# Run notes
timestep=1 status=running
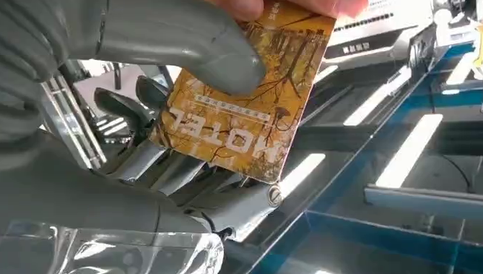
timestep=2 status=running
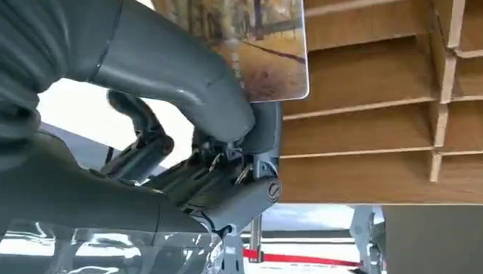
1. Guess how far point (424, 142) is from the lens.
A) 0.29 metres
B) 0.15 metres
B
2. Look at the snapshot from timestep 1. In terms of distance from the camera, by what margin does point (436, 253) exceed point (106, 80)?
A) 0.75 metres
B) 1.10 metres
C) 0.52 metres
C
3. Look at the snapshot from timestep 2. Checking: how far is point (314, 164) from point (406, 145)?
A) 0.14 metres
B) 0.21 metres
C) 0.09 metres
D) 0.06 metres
D
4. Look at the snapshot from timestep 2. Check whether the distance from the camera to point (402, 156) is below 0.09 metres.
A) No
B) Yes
A
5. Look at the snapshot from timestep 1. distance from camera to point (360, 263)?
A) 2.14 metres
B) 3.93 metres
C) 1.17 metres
A
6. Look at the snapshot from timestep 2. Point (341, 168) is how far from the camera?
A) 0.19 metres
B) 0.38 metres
A
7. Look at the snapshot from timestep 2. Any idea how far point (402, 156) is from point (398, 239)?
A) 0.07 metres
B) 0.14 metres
B
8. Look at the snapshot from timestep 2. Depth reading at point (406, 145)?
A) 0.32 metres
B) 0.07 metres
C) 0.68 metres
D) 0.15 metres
D
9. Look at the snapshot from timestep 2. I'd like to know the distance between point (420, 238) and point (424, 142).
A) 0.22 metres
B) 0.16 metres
B
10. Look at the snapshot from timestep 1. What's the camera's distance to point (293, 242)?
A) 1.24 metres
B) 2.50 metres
B
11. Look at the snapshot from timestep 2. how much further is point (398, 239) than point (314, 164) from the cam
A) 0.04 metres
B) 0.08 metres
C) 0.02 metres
B
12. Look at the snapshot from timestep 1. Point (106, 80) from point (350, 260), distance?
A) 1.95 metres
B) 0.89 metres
A
